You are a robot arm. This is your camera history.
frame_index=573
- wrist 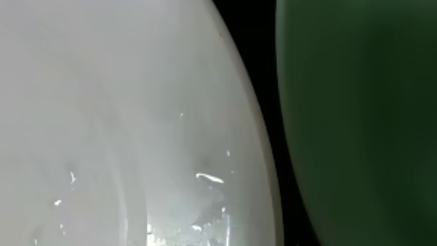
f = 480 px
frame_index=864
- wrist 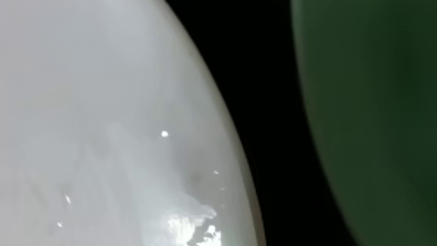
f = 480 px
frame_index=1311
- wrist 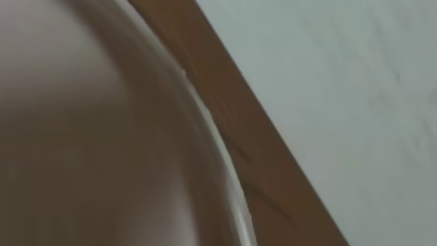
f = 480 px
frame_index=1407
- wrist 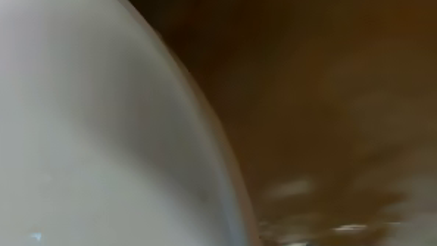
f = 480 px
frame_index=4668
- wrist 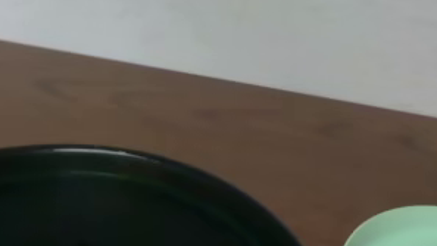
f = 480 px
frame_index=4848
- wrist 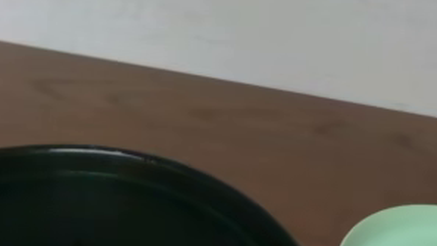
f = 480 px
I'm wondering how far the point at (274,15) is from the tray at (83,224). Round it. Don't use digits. thirteen inches
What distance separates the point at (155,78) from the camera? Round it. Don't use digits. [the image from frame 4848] twenty-four inches
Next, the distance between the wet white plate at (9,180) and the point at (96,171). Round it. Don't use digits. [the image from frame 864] one inch
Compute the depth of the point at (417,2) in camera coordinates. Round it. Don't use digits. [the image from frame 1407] eight inches
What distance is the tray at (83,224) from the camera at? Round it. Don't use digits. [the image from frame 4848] fourteen inches
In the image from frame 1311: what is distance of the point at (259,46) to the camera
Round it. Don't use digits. eighteen inches
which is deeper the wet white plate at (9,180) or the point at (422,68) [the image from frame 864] the wet white plate at (9,180)
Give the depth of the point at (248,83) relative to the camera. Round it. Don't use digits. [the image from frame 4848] twenty-four inches
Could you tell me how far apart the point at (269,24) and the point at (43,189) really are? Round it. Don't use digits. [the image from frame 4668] thirteen inches
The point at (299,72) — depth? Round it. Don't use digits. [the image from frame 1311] eighteen inches
